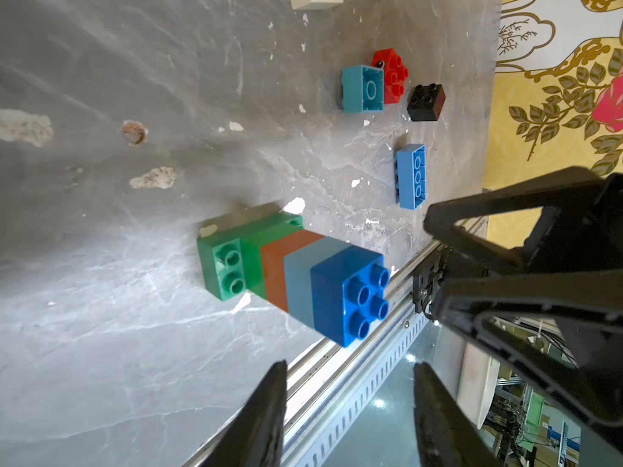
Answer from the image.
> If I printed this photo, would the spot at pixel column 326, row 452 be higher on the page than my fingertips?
no
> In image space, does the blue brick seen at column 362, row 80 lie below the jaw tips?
no
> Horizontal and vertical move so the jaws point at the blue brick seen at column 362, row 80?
right: 1.2 centimeters; up: 7.9 centimeters
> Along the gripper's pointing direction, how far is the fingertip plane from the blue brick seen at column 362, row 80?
17.4 centimeters
